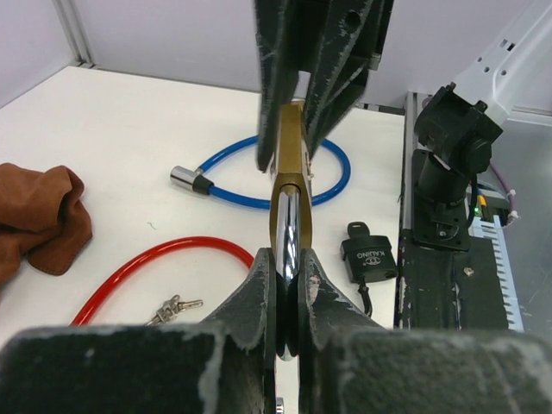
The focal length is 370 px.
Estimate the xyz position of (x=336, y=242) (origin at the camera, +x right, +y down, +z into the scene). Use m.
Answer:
(0.076, 0.044, 0.459)

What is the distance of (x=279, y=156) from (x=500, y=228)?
0.447 metres

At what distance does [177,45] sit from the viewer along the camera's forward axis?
0.800m

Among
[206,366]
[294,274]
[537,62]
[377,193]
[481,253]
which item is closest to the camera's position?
[206,366]

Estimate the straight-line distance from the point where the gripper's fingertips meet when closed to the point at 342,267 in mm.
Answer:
297

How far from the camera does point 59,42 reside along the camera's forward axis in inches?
32.13

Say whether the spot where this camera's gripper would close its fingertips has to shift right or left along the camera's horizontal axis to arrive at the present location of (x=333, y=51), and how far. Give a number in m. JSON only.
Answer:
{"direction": "right", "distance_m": 0.022}

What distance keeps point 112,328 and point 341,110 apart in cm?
20.5

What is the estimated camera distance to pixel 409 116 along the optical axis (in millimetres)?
667

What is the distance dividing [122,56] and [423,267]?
2.572ft

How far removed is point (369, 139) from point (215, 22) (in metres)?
0.395

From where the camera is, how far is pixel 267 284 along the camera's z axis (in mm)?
103

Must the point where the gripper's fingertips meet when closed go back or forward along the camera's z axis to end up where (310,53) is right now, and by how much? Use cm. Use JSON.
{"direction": "forward", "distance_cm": 6.3}

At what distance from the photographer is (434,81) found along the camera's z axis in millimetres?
709

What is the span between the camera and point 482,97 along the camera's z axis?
0.392 m

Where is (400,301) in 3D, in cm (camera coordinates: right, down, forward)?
(13.7, 10.3, 40.0)

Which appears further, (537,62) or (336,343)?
(537,62)

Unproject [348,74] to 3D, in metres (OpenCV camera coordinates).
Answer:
(0.040, -0.073, 0.204)

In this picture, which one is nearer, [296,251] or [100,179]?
[296,251]

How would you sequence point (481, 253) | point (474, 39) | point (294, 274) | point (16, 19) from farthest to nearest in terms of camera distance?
point (16, 19) → point (474, 39) → point (481, 253) → point (294, 274)

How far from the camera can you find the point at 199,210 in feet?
1.640

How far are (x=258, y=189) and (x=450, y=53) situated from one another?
452mm

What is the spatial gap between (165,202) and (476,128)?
0.395 m

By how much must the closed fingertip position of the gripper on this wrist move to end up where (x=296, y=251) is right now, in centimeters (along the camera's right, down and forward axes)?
(0.1, -0.4, -2.2)

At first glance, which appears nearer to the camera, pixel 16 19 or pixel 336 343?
pixel 336 343

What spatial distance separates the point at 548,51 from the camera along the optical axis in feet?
1.211

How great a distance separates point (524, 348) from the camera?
1.29 inches
